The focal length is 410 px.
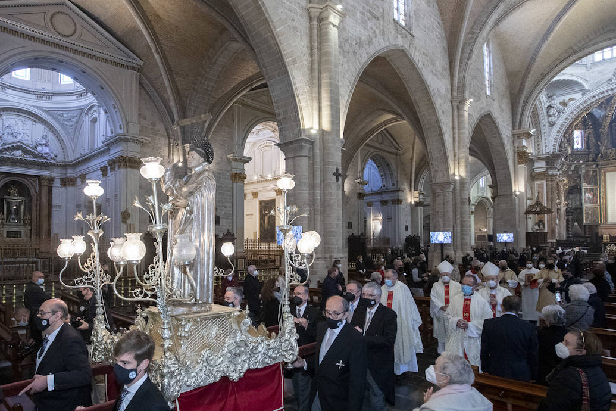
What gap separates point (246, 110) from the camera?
21.3 m

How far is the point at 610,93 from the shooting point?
32515mm

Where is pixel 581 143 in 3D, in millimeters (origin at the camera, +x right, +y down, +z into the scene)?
(21854, -4947, 35118)

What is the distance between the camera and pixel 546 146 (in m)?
33.0

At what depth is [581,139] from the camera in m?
35.1

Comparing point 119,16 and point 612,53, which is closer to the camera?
point 119,16

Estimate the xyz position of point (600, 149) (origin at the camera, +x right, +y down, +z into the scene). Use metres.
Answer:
(22.67, -4.34, 34.22)

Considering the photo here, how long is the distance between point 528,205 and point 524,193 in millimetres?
1579

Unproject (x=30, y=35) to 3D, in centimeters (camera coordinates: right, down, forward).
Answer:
(-962, -589, 1370)

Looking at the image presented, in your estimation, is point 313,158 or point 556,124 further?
point 556,124

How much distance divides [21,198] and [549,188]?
1369 inches

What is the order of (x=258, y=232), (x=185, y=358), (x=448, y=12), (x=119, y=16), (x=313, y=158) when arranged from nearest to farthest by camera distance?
(x=185, y=358) → (x=313, y=158) → (x=119, y=16) → (x=448, y=12) → (x=258, y=232)

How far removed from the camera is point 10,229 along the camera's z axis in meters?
22.1

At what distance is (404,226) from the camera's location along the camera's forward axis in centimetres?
3175

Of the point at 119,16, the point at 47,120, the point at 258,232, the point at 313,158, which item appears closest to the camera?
the point at 313,158

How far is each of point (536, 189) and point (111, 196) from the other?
2826 cm

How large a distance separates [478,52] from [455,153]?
5786 millimetres

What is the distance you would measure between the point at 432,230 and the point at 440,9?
31.7 feet

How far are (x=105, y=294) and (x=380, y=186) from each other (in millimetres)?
27121

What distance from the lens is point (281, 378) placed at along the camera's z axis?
360cm

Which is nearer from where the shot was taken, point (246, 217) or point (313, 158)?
point (313, 158)

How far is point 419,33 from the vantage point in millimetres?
16972

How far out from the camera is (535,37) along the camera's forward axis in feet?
77.6
